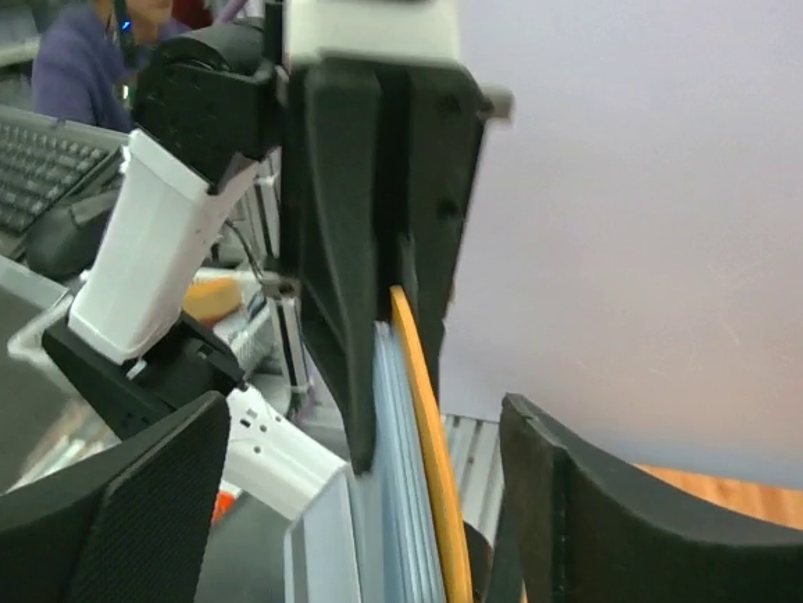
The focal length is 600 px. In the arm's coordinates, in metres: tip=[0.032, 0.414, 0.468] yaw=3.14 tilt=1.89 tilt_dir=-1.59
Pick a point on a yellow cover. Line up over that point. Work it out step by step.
Yellow cover: at (436, 461)
Where the gripper would land: (367, 451)
Error right in the picture ≈ 0.017 m
Error up in the picture ≈ -0.012 m
Picture right, in the arm's axes = (cos(yaw), sin(yaw)) = (cos(3.14), sin(3.14)) = (-1.000, 0.002)
Picture up, in the arm's axes = (-sin(yaw), cos(yaw)) = (-0.002, -1.000)
Move = error right × picture right + error up × picture up = 0.017 × (-1.000, 0.002) + (-0.012) × (-0.002, -1.000) = (-0.017, 0.012) m
Target = tip + move = (0.032, 0.414) + (-0.017, 0.012) = (0.015, 0.426) m
Distance to move = √((-0.017)² + 0.012²) = 0.021 m
Lined up before moving (within 0.02 m)? 0.021 ≥ 0.02, so no
